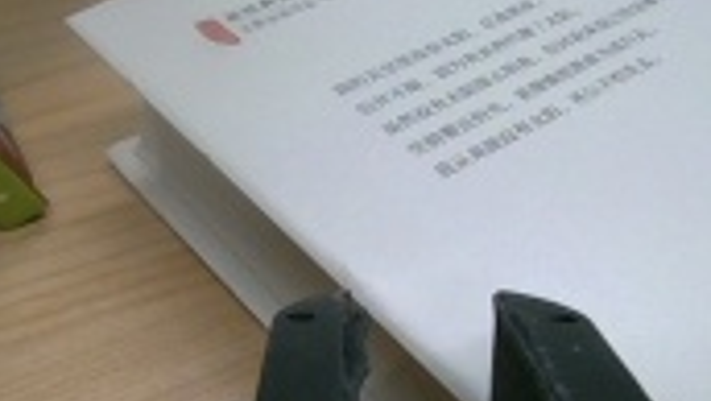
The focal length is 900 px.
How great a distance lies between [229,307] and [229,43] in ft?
0.161

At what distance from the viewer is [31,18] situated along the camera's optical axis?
234mm

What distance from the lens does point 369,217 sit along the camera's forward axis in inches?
5.07

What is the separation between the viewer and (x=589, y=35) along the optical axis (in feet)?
0.585

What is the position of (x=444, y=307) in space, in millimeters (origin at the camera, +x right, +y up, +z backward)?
(11, -14, -112)

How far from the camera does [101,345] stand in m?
0.159

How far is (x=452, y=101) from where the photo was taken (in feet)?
0.525

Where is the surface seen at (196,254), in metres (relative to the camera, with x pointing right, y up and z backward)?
(-0.031, -0.011, -0.176)

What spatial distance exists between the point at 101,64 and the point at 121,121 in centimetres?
2.4

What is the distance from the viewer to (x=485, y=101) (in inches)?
6.33

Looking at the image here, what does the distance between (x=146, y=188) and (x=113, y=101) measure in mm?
34

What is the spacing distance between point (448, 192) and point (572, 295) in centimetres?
2.8

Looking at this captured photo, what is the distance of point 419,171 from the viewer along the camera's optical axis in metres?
0.140

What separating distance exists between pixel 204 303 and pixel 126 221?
1.11 inches

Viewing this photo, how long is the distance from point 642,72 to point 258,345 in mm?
87

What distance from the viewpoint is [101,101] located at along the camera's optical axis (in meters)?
0.211

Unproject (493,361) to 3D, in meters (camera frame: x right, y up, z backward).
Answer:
(0.015, -0.017, -0.095)

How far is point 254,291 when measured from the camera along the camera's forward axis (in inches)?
6.57
